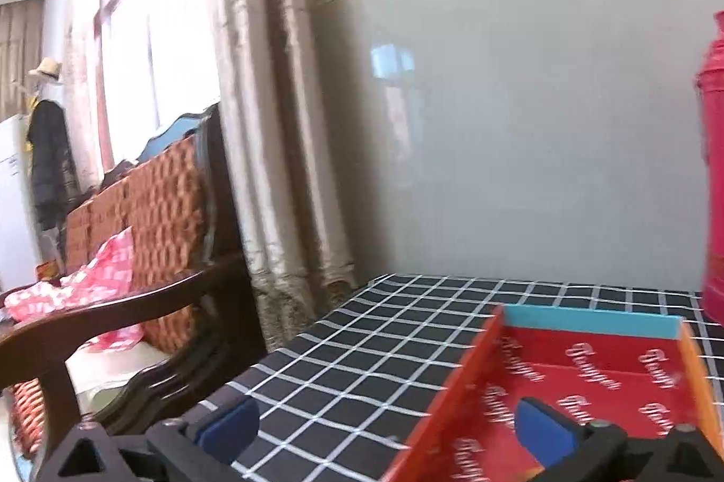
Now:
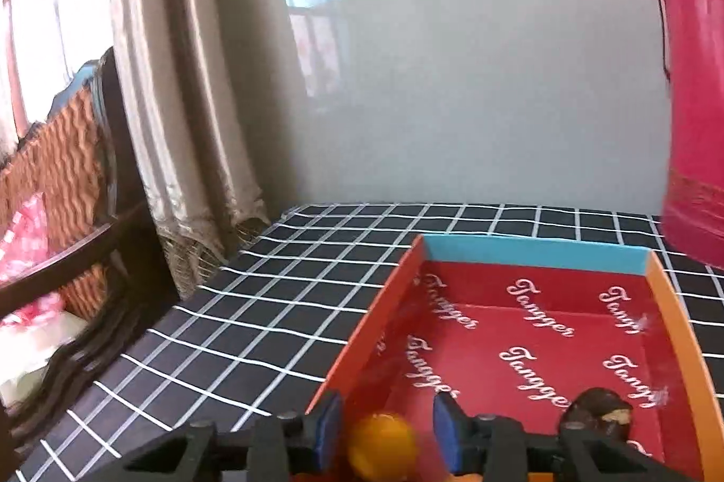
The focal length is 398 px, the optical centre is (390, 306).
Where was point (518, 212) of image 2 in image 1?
[579, 289]
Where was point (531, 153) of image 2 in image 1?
[592, 236]
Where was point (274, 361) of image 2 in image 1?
[374, 397]
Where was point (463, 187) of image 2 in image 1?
[532, 265]
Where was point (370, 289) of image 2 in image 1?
[455, 348]
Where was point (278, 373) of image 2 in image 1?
[377, 408]
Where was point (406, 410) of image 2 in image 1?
[486, 439]
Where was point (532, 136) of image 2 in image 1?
[593, 221]
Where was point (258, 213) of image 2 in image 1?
[348, 277]
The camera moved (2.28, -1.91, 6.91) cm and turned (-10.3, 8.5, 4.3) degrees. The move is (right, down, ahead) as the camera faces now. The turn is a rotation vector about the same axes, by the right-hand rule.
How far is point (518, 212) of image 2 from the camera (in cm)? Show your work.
Match in image 1: (579, 289)
Lens distortion: too large to triangulate
Depth ~ 45.5 cm
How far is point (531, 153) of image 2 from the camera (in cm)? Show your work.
Match in image 1: (592, 236)
Lens distortion: too large to triangulate
Depth ~ 45.2 cm
